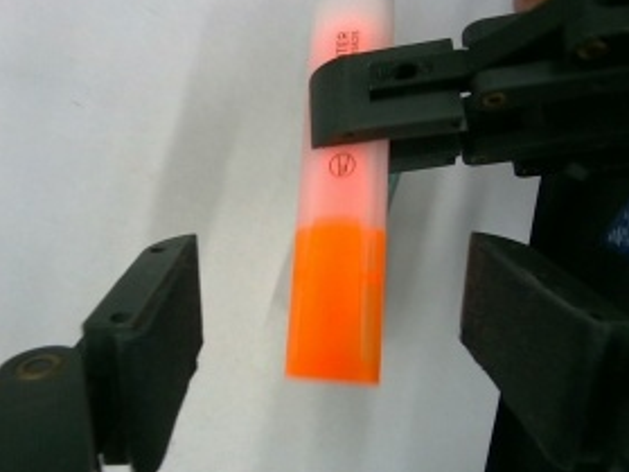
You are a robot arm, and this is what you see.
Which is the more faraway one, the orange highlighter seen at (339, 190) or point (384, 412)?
point (384, 412)
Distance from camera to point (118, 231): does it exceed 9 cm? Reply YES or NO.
YES
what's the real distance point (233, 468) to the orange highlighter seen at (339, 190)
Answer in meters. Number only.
0.156
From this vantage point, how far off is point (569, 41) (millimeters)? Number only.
100
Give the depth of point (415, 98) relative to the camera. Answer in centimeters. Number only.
12.4
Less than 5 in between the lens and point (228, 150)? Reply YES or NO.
NO
